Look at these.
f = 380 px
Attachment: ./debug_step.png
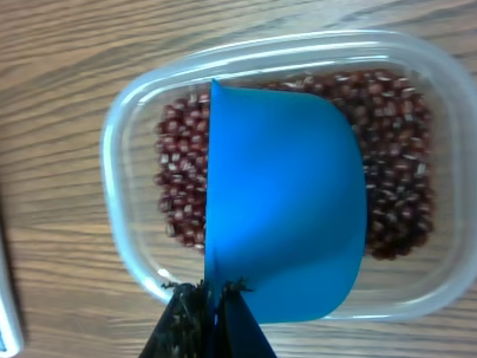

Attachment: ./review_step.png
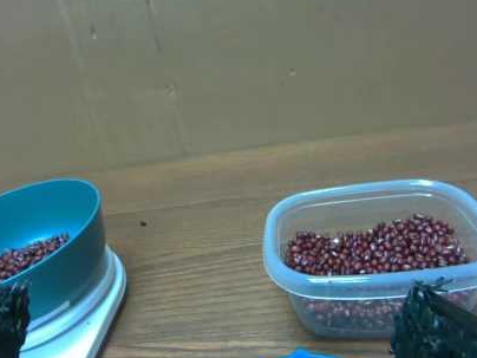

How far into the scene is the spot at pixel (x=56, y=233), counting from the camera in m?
About 0.399 m.
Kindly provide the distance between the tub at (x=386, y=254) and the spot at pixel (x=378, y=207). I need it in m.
I'd say 0.048 m.
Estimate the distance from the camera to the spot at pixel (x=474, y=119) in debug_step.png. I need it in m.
Estimated at 0.137 m.
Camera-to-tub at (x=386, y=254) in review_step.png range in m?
Its depth is about 0.304 m.
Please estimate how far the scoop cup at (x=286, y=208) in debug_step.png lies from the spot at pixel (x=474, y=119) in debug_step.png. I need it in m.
~0.081 m
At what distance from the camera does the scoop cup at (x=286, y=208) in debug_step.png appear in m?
Approximately 0.107 m.
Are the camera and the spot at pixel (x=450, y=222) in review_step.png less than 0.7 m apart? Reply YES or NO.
YES
